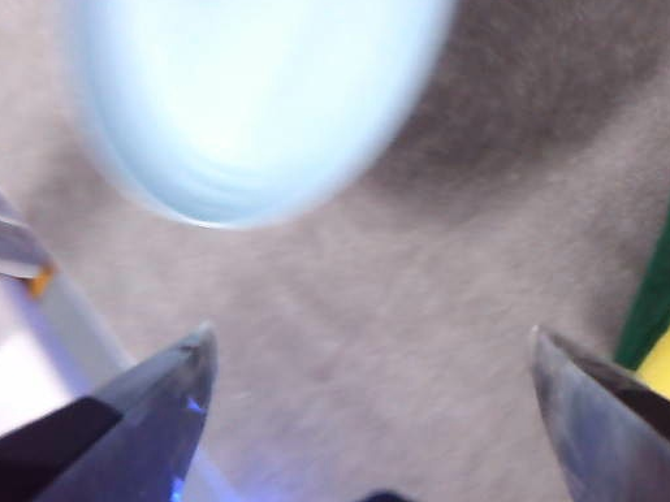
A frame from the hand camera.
Can you tell how far the plate at (262, 63) is from the camera? I need it in inches. Return JSON.

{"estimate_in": 9.4}

Work out which of the spot at pixel (266, 481) and the spot at pixel (442, 463) is closer to the camera. Return JSON.

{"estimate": "spot at pixel (442, 463)"}

So how far away from us is the spot at pixel (158, 147) in this picture? I need it in inches. Return JSON.

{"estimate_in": 9.6}

Guess how far the spot at pixel (567, 389) is from the lens. I need it in inches. Return JSON.

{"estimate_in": 4.3}

What's the depth to the spot at pixel (160, 30)? I need it in inches. Return JSON.

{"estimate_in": 10.1}

How much distance separates the camera from the spot at pixel (462, 302)? I need it in inches. Return JSON.

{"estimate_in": 10.9}

Range to the spot at pixel (612, 402)? I need it in inches. Return JSON.

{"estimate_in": 3.8}

